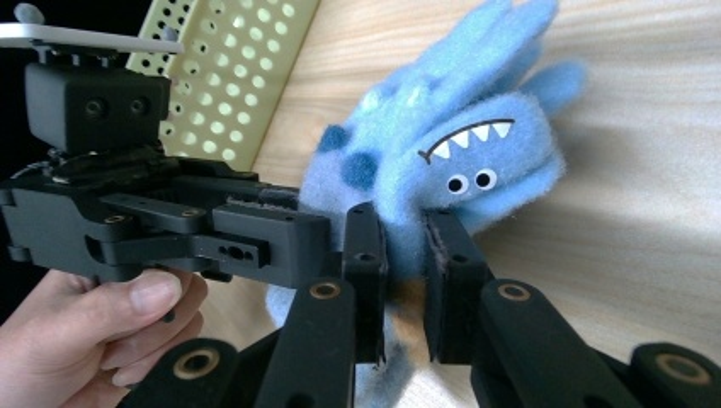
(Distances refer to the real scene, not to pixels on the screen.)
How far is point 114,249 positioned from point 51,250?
40mm

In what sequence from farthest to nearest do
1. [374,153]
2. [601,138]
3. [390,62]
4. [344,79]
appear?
[344,79], [390,62], [601,138], [374,153]

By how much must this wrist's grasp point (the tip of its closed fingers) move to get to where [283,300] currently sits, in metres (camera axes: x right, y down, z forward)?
(-0.034, 0.025, 0.007)

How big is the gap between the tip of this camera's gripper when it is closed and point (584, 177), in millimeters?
67

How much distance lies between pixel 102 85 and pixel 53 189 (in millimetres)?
47

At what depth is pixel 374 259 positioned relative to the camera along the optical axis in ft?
0.235

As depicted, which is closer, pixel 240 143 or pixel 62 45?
pixel 62 45

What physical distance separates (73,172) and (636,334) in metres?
0.201

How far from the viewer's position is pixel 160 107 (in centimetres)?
17.9

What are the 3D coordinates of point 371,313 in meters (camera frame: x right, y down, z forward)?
(0.002, 0.021, 0.071)

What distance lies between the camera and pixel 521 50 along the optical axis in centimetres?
8.2

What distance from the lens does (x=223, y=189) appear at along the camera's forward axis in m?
0.162

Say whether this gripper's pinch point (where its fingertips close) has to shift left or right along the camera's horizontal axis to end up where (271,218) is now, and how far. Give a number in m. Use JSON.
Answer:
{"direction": "left", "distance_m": 0.034}

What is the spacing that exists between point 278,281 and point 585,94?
0.120 m

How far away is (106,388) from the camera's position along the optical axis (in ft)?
0.565

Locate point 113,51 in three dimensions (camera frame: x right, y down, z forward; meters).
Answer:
(-0.107, -0.066, 0.159)

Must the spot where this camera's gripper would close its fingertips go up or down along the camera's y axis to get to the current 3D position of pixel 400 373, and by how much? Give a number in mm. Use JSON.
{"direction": "down", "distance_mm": 34}

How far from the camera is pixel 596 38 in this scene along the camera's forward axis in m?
0.131

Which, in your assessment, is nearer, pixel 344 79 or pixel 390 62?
pixel 390 62

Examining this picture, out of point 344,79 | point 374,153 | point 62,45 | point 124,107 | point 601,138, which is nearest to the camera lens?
point 374,153

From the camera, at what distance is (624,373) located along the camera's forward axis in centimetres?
5.3

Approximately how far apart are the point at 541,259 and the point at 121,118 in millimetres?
181

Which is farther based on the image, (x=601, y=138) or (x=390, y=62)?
(x=390, y=62)

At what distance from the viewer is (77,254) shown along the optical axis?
0.129 meters

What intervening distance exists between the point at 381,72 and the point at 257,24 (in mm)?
117

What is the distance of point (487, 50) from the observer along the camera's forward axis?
8.3 centimetres

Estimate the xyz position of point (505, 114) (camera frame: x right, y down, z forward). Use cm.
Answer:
(3.1, -1.9, 7.9)
